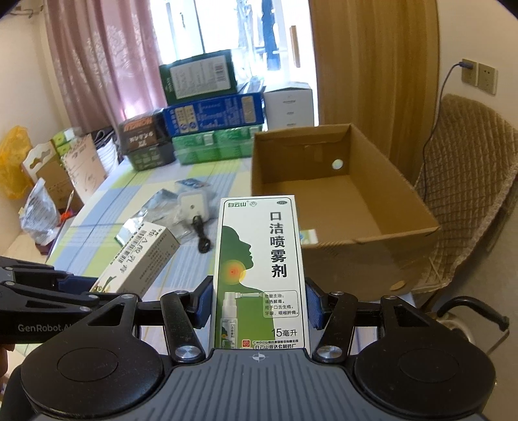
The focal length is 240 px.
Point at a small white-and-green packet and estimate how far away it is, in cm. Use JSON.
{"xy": [308, 235], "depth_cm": 37.1}
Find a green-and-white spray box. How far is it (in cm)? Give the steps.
Location: (262, 266)
Edge pixels: (214, 270), (303, 273)
Apparent size = sqrt((303 - 214)**2 + (273 - 270)**2) = 89 px
Actual size ~ 4.8 cm
Depth = focal length * actual size / apparent size = 240 * 4.8 / 89 = 12.9 cm
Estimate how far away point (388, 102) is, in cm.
68.8
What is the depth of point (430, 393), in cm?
3.4
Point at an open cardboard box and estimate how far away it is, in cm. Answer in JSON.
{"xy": [405, 207], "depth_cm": 28.5}
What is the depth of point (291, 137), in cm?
46.7
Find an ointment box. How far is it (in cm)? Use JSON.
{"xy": [142, 256], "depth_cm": 17.9}
